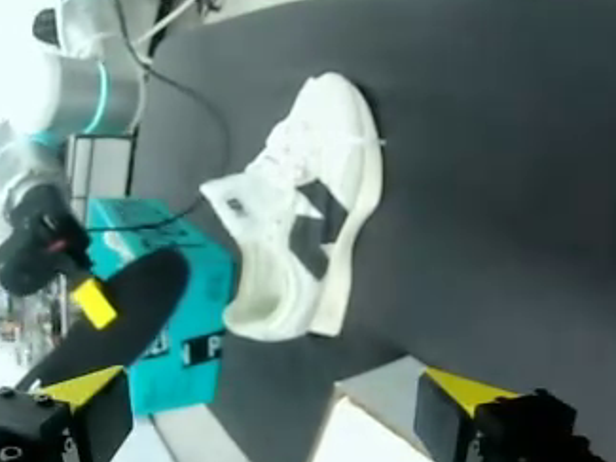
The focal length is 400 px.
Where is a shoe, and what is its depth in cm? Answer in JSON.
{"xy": [298, 205], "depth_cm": 37.8}
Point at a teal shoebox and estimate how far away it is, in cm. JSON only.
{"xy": [175, 375], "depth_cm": 60.6}
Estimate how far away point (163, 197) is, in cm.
87.1
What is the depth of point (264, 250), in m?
0.383
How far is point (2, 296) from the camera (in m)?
2.867
